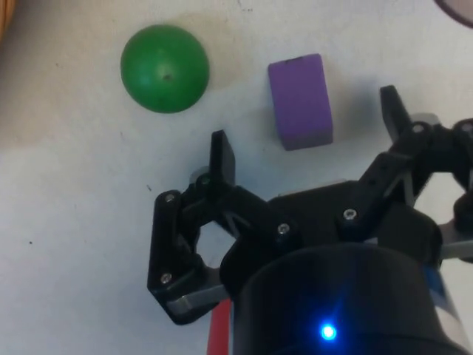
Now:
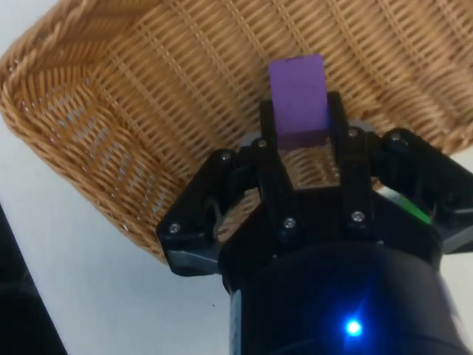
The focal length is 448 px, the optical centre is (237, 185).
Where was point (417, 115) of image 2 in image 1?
out of view
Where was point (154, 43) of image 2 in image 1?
out of view
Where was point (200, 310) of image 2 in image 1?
[18, 257]
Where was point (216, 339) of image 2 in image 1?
[57, 286]
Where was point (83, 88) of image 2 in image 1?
out of view
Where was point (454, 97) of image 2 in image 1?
out of view
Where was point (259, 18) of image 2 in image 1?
out of view
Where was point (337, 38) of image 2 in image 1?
out of view
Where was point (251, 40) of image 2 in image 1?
out of view
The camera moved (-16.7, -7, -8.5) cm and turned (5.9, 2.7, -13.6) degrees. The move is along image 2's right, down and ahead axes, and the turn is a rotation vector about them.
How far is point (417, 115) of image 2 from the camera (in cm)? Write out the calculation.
In image 1: out of view, so can't triangulate
Depth: about 27.0 cm
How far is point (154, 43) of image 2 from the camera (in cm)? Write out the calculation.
In image 1: out of view, so can't triangulate
Depth: about 29.6 cm
